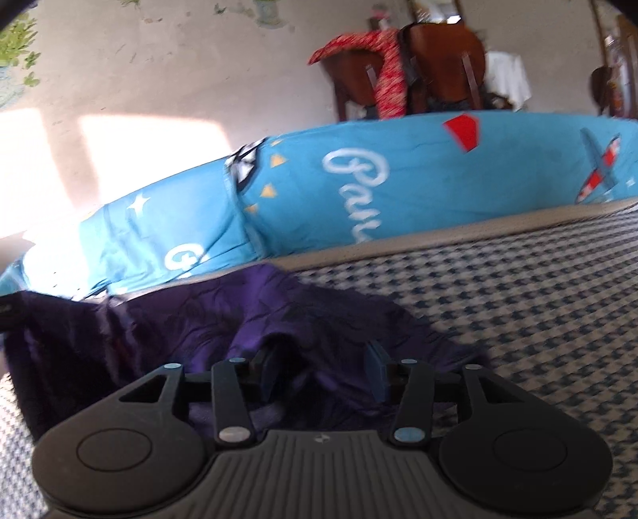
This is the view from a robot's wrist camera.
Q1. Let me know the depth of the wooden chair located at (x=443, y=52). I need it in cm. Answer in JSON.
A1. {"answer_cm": 77.1}

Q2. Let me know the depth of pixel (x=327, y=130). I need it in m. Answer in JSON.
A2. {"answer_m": 0.392}

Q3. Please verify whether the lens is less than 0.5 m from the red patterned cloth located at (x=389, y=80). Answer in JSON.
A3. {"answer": false}

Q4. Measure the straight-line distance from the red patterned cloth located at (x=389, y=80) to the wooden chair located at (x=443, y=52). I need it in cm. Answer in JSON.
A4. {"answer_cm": 24.6}

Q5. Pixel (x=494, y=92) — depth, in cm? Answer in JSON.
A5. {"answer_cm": 104.8}

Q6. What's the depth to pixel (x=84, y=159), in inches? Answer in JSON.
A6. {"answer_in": 26.6}

